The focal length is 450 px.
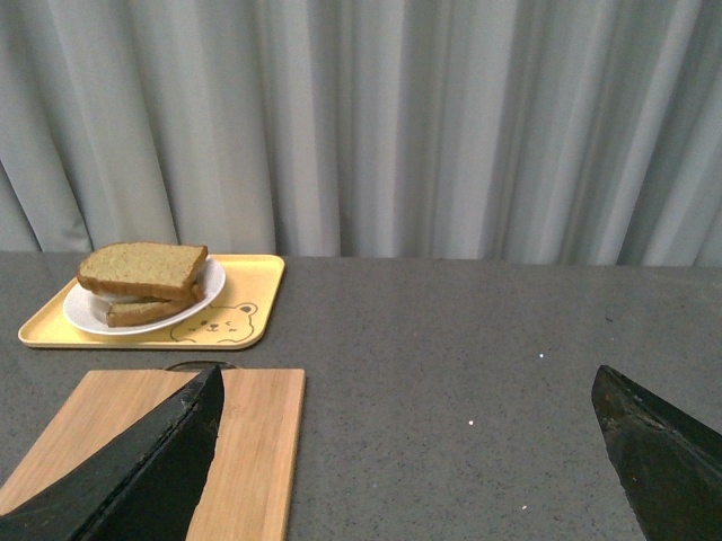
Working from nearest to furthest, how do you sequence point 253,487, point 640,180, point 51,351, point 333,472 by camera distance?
1. point 253,487
2. point 333,472
3. point 51,351
4. point 640,180

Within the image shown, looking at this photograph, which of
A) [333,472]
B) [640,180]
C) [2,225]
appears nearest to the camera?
[333,472]

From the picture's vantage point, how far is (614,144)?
0.669 meters

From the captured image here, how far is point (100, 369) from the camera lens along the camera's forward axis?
0.518 m

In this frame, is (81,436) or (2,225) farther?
(2,225)

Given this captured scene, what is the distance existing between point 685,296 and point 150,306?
28.83 inches

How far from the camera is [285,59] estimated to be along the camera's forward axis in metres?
0.612

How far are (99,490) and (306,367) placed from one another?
461mm

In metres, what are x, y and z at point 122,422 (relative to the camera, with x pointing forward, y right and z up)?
(0.436, -0.234, -0.143)

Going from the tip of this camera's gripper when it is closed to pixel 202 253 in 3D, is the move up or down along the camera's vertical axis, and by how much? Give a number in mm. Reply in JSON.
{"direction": "up", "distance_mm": 53}

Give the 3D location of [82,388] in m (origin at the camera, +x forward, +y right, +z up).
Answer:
(0.478, -0.299, -0.121)

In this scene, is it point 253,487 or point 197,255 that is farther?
point 197,255

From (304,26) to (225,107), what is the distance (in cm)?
15.3

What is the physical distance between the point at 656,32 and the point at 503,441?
1.835 feet

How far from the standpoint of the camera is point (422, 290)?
66.6cm

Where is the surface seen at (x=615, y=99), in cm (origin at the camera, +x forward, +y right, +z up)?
(64.3, 36.6, 25.5)

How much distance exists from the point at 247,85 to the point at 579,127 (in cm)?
47.4

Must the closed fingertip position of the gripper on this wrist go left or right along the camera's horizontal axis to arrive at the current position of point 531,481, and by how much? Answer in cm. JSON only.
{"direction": "right", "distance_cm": 14.1}

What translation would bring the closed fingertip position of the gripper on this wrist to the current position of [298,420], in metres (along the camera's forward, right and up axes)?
(0.330, -0.068, -0.117)

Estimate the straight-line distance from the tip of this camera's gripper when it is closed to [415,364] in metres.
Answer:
0.430

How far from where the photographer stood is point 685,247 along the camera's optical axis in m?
0.714

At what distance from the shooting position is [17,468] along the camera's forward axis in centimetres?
39.1

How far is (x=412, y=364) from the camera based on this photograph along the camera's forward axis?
1.704ft

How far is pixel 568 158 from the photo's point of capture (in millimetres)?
659

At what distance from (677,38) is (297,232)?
589mm

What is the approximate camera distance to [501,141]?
65.7 cm

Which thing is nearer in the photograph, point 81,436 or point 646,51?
point 81,436
